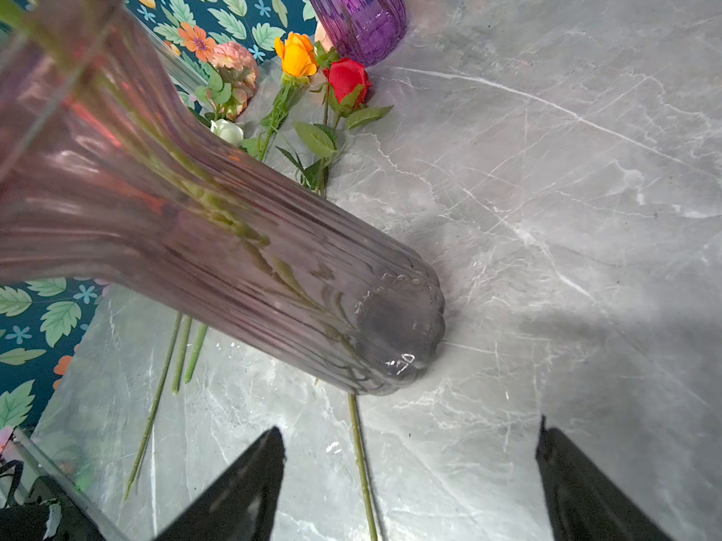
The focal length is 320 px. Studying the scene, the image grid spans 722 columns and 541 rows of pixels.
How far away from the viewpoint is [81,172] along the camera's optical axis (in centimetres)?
8.4

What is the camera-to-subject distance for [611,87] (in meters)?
0.21

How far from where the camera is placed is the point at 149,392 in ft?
1.43

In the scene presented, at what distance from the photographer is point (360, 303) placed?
0.17 m

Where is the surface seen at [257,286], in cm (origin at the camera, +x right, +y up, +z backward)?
(-4.1, -0.6, -13.9)

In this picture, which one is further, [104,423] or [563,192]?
[104,423]

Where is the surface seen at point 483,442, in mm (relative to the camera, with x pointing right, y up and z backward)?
(74, -96, -183)

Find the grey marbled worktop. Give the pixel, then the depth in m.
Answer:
[621, 236], 0.174 m

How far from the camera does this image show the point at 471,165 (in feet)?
0.86

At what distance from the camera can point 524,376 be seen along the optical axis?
0.594 feet

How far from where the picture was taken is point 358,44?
0.41 m

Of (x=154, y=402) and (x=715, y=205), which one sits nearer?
(x=715, y=205)

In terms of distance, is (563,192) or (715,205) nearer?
(715,205)

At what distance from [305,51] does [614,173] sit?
1.535 ft

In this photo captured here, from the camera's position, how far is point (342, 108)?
38.2 cm

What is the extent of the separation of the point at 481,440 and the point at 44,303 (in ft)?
2.68

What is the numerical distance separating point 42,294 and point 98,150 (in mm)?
789

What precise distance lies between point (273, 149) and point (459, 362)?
0.42 metres
